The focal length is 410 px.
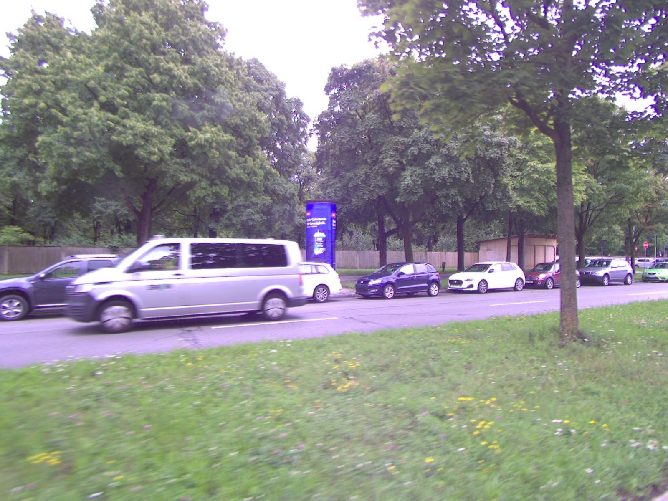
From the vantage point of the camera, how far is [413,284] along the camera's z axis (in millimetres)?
17167

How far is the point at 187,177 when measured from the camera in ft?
54.7

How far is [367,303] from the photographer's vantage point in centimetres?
1274

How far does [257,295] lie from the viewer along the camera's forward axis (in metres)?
9.75

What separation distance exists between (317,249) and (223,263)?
250cm

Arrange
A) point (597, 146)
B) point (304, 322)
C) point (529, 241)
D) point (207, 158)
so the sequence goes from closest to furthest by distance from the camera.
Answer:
point (597, 146), point (304, 322), point (207, 158), point (529, 241)

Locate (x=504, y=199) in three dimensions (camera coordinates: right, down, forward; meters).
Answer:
(8.50, -2.43, 20.39)

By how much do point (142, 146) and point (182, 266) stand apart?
841cm

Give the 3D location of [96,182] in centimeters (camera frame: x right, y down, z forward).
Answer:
(-1193, -328, 2073)

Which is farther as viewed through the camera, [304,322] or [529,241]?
[529,241]

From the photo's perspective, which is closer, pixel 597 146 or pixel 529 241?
pixel 597 146

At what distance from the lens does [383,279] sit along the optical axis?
1617cm

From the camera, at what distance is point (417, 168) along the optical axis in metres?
17.9

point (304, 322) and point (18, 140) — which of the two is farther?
point (18, 140)

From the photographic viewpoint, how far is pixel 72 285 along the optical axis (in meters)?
11.2

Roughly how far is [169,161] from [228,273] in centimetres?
929

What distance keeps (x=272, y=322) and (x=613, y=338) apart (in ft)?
21.8

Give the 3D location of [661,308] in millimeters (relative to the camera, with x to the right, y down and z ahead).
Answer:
(7671, 1310, 9575)

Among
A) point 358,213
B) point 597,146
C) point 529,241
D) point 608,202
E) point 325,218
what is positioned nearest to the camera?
point 597,146

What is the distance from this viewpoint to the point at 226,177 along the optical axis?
1787 cm

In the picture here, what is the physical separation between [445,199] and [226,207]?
2067cm

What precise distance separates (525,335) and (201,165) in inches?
590

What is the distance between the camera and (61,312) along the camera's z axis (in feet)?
37.7
